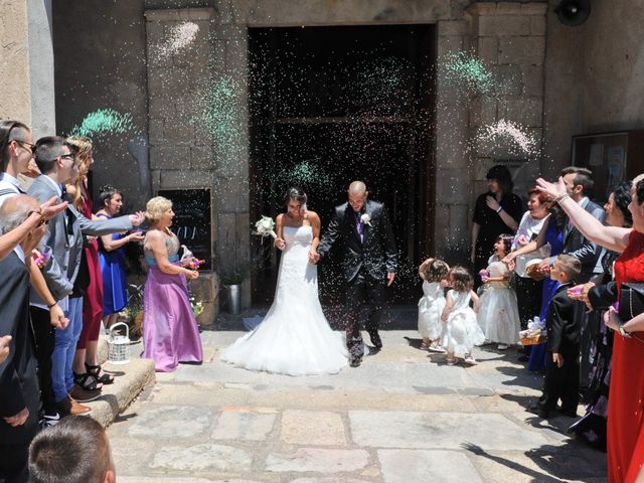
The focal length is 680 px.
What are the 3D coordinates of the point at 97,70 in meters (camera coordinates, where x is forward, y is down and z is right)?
(9.01, -2.26, -2.98)

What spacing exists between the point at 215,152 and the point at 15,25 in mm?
3360

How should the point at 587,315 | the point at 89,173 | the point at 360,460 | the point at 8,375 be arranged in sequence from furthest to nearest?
the point at 89,173 → the point at 587,315 → the point at 360,460 → the point at 8,375

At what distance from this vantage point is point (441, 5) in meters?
8.88

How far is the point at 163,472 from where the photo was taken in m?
4.25

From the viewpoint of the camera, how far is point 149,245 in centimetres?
646

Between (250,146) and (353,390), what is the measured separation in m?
4.30

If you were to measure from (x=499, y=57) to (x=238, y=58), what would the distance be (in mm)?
3392

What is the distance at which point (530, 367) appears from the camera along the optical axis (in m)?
6.62

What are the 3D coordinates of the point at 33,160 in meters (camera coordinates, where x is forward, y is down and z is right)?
(4.41, -0.53, -1.87)

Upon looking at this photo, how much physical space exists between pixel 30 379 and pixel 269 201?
755cm

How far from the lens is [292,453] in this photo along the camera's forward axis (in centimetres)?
456

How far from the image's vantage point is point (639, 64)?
24.5 feet

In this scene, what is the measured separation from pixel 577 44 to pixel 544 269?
4417 mm

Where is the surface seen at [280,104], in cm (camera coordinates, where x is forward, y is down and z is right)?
(1055, -213, -65)

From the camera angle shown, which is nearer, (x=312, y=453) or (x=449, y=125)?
(x=312, y=453)

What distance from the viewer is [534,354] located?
21.7ft

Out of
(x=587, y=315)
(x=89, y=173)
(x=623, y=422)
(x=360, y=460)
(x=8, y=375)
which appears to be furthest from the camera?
(x=89, y=173)

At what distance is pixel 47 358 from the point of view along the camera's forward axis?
161 inches

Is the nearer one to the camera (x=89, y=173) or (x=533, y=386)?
(x=533, y=386)

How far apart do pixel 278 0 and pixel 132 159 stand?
2.85 m

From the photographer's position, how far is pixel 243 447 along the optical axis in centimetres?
465

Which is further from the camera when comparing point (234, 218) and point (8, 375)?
point (234, 218)
